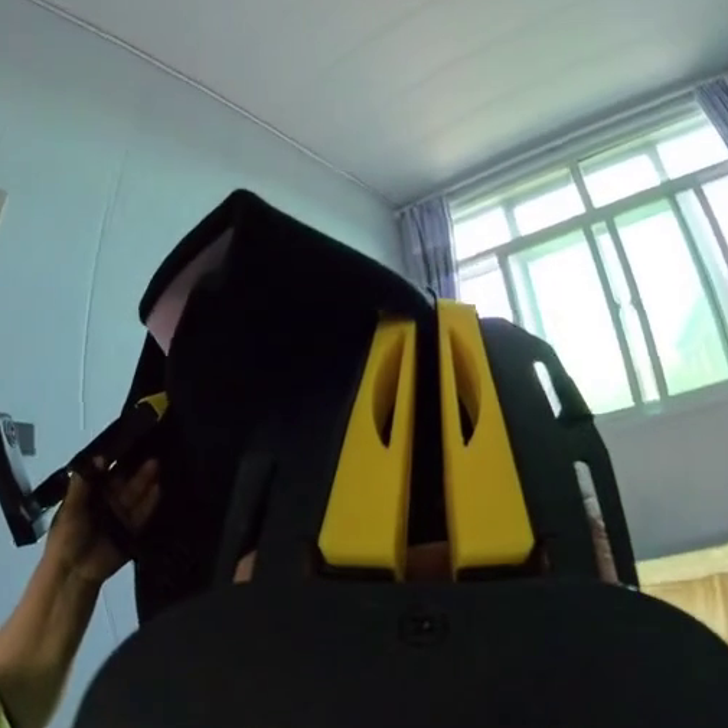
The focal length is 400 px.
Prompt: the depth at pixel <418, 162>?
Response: Approx. 2.97 m.

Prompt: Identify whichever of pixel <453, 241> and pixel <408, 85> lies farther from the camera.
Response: Pixel <453, 241>.

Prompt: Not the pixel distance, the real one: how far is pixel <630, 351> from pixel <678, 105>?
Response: Approx. 1.87 m.

